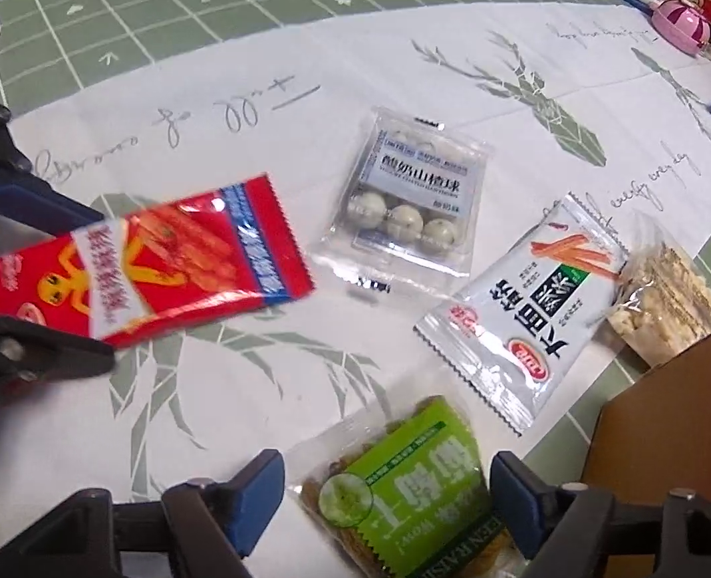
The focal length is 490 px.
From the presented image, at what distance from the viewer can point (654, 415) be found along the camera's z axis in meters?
0.160

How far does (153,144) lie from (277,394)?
0.146 metres

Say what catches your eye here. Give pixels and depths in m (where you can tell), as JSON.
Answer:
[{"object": "green raisin packet", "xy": [410, 513], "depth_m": 0.147}, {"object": "clear crumbly bar packet", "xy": [662, 300]}, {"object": "white stick-snack packet", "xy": [529, 300], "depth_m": 0.218}]

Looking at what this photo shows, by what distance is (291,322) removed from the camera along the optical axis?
0.198 metres

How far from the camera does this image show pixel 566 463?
18.9 centimetres

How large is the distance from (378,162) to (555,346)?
0.117 m

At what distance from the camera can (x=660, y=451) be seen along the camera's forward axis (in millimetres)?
144

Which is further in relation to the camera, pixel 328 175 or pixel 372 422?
pixel 328 175

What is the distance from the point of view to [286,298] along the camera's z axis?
0.198 meters

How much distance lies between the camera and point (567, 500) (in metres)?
0.089

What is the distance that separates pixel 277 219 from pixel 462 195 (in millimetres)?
87

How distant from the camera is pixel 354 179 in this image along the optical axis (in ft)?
0.749

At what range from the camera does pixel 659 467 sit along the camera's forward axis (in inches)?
5.48

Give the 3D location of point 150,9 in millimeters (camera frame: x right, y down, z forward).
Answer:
(-153, -210, 306)

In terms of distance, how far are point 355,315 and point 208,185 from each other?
3.70 inches

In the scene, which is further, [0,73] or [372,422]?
[0,73]

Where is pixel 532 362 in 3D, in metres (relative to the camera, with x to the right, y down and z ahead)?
(0.076, 0.031, 0.203)

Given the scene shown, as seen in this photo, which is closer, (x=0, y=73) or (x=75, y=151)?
(x=75, y=151)
